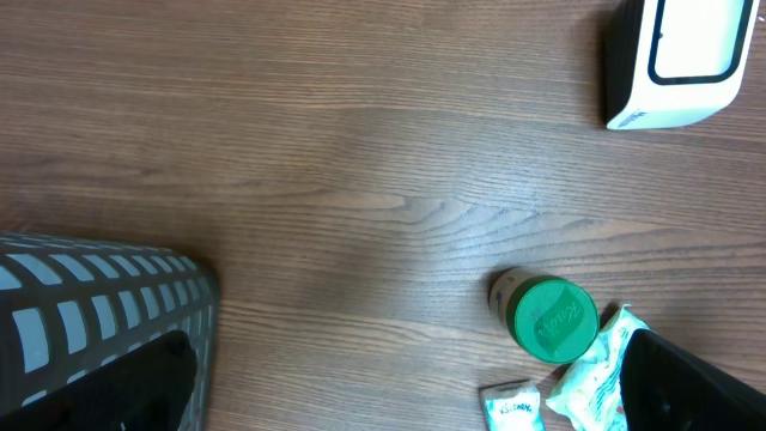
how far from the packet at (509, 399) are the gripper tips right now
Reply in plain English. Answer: The distance separating the packet at (509, 399) from the fingertips is 12 in.
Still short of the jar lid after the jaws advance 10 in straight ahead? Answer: No
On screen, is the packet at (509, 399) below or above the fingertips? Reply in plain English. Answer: In the picture, the packet at (509, 399) is below the fingertips.
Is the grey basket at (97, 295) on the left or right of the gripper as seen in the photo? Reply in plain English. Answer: With respect to the fingers, the grey basket is located on the left.
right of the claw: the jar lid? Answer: Yes
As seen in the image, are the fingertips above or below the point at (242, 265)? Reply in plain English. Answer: In the image, the fingertips are below the point at (242, 265).
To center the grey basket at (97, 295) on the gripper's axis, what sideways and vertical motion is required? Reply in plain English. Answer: To center the grey basket at (97, 295) on the tool axis, the gripper moves 6 in left and 2 in down.
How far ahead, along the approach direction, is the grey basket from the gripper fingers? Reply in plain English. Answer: The gripper's remaining advance to be level with the grey basket is 4 in.
